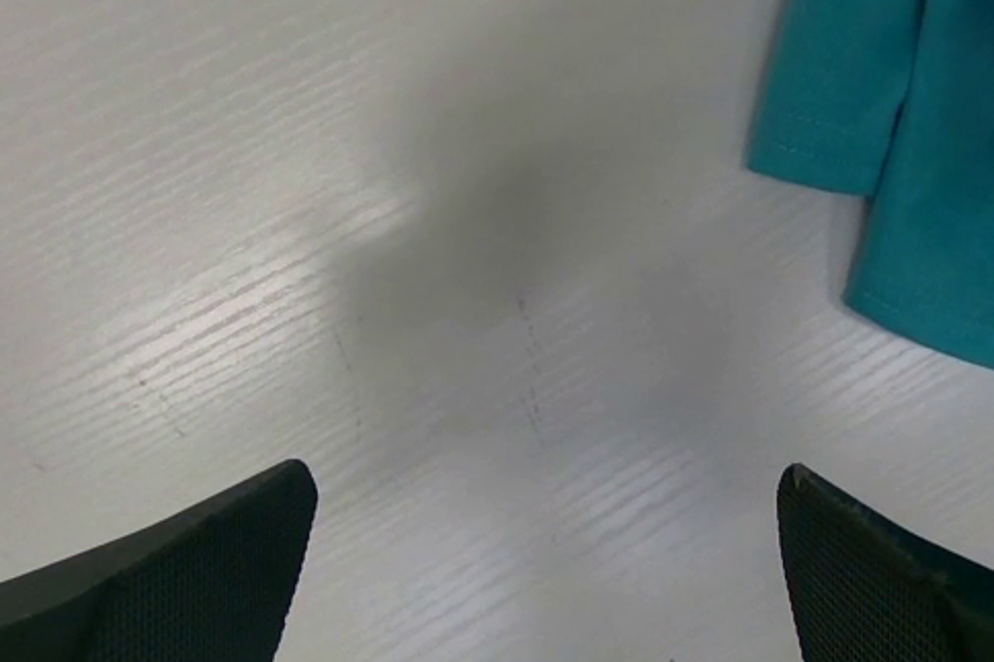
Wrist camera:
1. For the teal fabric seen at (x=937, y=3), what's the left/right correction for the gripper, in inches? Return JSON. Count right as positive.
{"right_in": 4.1}
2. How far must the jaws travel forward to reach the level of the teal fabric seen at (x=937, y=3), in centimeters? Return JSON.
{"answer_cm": 13.7}
